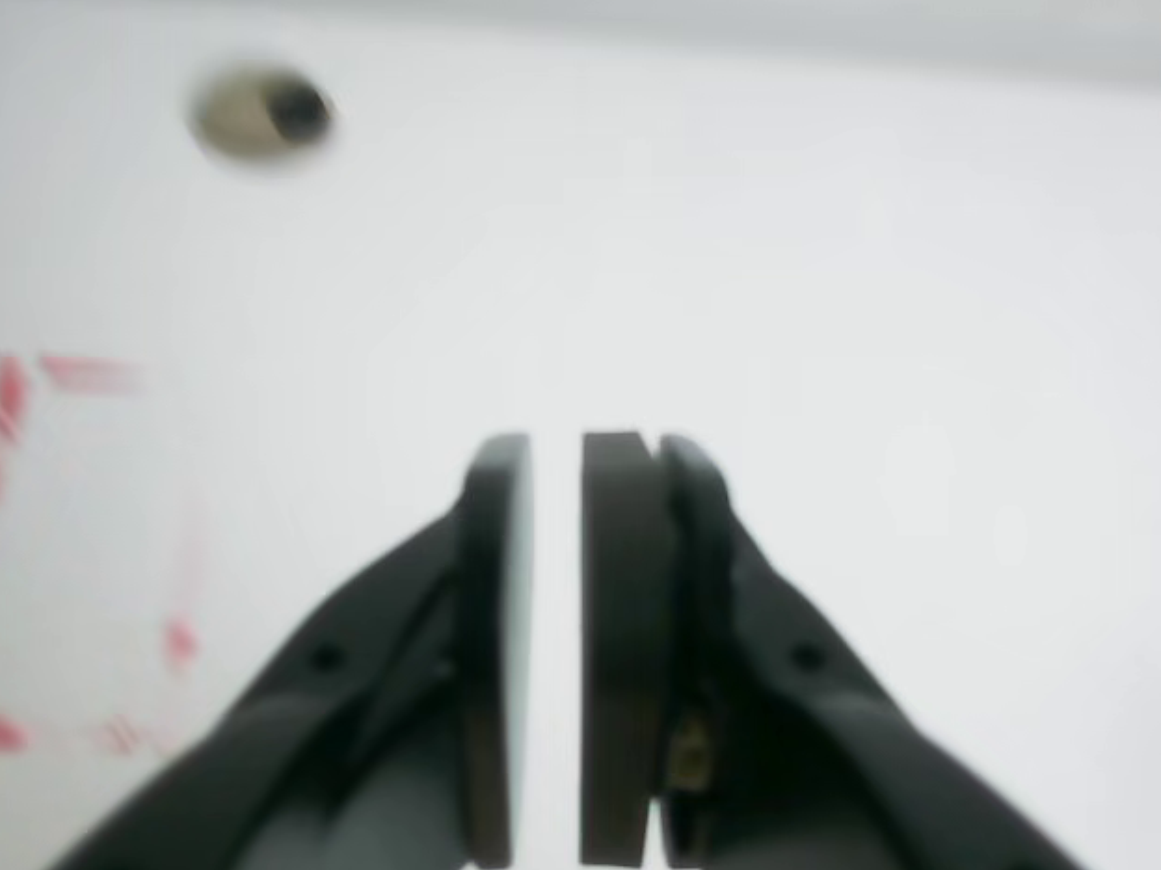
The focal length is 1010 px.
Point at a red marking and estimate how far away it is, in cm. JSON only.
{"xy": [80, 370], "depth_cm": 39.8}
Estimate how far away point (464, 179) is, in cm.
46.1
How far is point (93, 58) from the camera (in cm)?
46.9
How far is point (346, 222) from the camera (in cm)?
44.3
